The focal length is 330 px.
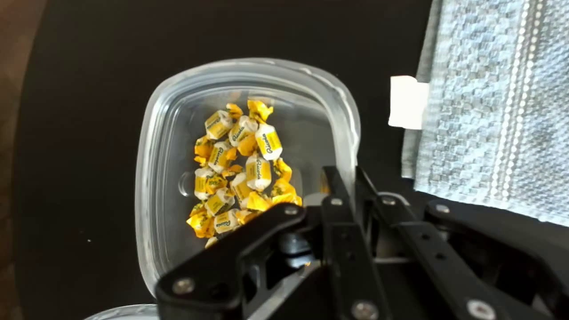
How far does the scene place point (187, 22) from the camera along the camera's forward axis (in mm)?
281

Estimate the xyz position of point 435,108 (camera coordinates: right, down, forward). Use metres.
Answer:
(0.110, -0.039, 0.240)

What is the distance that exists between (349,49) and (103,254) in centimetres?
29.7

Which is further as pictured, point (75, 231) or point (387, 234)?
point (75, 231)

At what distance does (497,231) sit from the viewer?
10.7cm

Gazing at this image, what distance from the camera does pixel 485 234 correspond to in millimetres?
105

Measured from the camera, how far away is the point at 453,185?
0.242m

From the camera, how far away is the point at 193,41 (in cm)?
28.1

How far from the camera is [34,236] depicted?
33.5 cm

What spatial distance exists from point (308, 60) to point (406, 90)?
80 mm

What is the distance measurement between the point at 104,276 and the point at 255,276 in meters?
0.289

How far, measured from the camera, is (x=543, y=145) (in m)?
0.232

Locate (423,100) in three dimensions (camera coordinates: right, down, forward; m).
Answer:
(0.103, -0.046, 0.246)

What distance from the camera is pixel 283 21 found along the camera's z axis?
0.265 meters

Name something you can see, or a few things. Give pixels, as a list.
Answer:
- wrapped sweets [257,174]
- bowl [146,186]

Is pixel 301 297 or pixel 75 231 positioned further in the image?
pixel 75 231

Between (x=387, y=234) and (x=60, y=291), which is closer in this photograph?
(x=387, y=234)

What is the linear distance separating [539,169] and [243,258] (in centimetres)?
24.0
